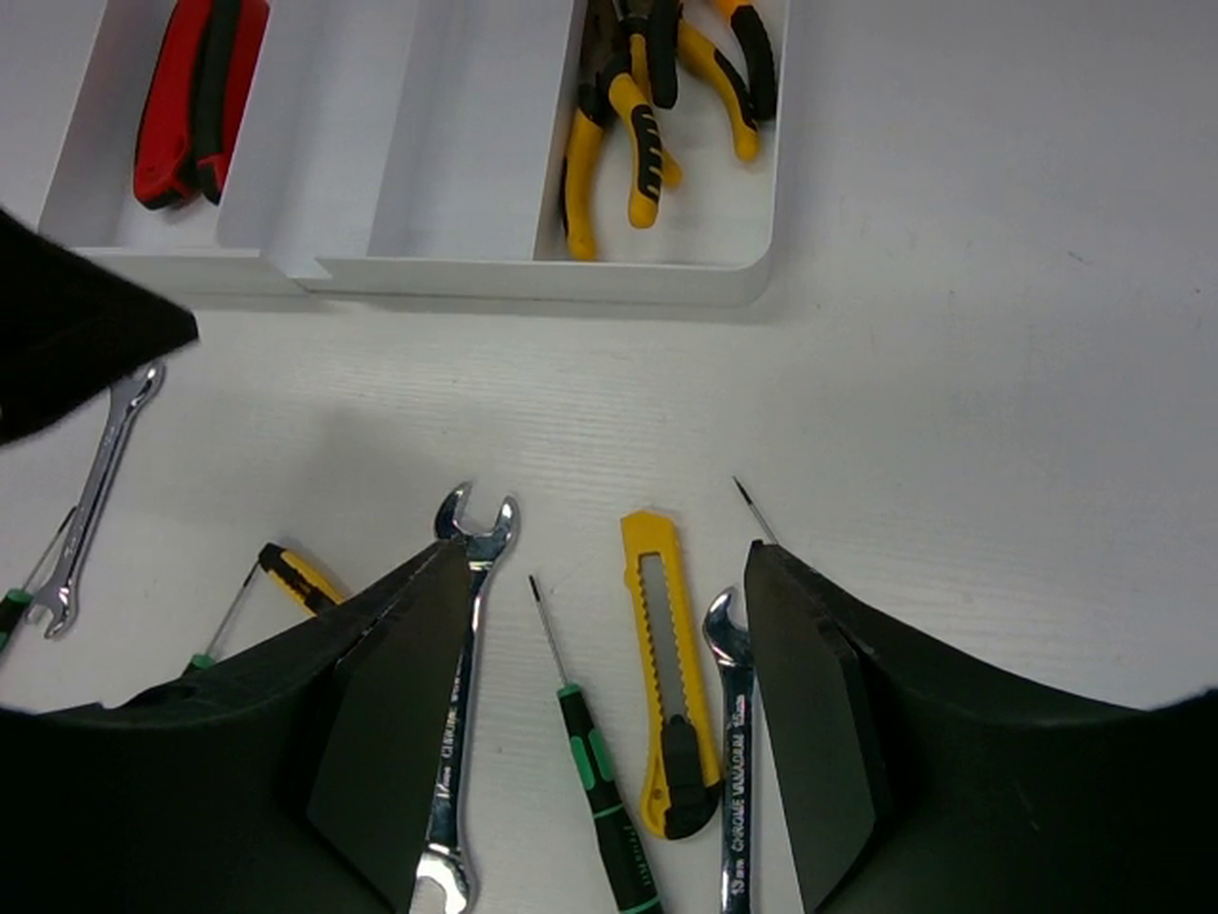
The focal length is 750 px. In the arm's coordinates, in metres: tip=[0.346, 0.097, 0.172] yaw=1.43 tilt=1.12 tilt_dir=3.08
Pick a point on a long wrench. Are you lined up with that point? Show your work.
Long wrench: pixel (729, 642)
Where the gripper would land if lowered vertically: (681, 606)
Offset right in the image ≈ 0.018 m
Offset up in the image ≈ -0.015 m
Image right, in the arm's axes = (cos(yaw), sin(yaw)) = (cos(1.43), sin(1.43)) = (0.140, 0.990)
Image up, in the arm's axes = (-sin(yaw), cos(yaw)) = (-0.990, 0.140)
Move = offset right × image right + offset up × image up = 0.018 × (0.140, 0.990) + (-0.015) × (-0.990, 0.140) = (0.017, 0.016) m
New position = tip + move = (0.346, 0.097) + (0.017, 0.016) = (0.363, 0.113) m
Distance to move = √(0.017² + 0.016²) = 0.023 m
Lined up (within 0.02 m)? 0.023 ≥ 0.02, so no
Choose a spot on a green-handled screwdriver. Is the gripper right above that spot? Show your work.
Green-handled screwdriver: pixel (623, 857)
Where the gripper would land if lowered vertically: (681, 606)
Offset right in the image ≈ -0.025 m
Offset up in the image ≈ -0.093 m
Image right, in the arm's axes = (cos(yaw), sin(yaw)) = (cos(1.43), sin(1.43)) = (0.140, 0.990)
Image up, in the arm's axes = (-sin(yaw), cos(yaw)) = (-0.990, 0.140)
Move = offset right × image right + offset up × image up = -0.025 × (0.140, 0.990) + (-0.093) × (-0.990, 0.140) = (0.089, -0.038) m
New position = tip + move = (0.346, 0.097) + (0.089, -0.038) = (0.435, 0.059) m
Distance to move = √(0.089² + (-0.038)²) = 0.097 m
Lined up (within 0.02 m)? 0.097 ≥ 0.02, so no
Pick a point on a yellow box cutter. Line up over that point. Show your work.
Yellow box cutter: pixel (682, 789)
Where the gripper would land if lowered vertically: (681, 606)
Offset right in the image ≈ -0.002 m
Offset up in the image ≈ -0.069 m
Image right, in the arm's axes = (cos(yaw), sin(yaw)) = (cos(1.43), sin(1.43)) = (0.140, 0.990)
Image up, in the arm's axes = (-sin(yaw), cos(yaw)) = (-0.990, 0.140)
Move = offset right × image right + offset up × image up = -0.002 × (0.140, 0.990) + (-0.069) × (-0.990, 0.140) = (0.068, -0.012) m
New position = tip + move = (0.346, 0.097) + (0.068, -0.012) = (0.414, 0.085) m
Distance to move = √(0.068² + (-0.012)²) = 0.069 m
Already lined up (within 0.02 m)? 0.069 ≥ 0.02, so no
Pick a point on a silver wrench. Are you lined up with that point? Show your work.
Silver wrench: pixel (442, 865)
Where the gripper would land if lowered vertically: (681, 606)
Offset right in the image ≈ -0.101 m
Offset up in the image ≈ -0.102 m
Image right, in the arm's axes = (cos(yaw), sin(yaw)) = (cos(1.43), sin(1.43)) = (0.140, 0.990)
Image up, in the arm's axes = (-sin(yaw), cos(yaw)) = (-0.990, 0.140)
Move = offset right × image right + offset up × image up = -0.101 × (0.140, 0.990) + (-0.102) × (-0.990, 0.140) = (0.087, -0.114) m
New position = tip + move = (0.346, 0.097) + (0.087, -0.114) = (0.433, -0.017) m
Distance to move = √(0.087² + (-0.114)²) = 0.143 m
Lined up (within 0.02 m)? 0.143 ≥ 0.02, so no
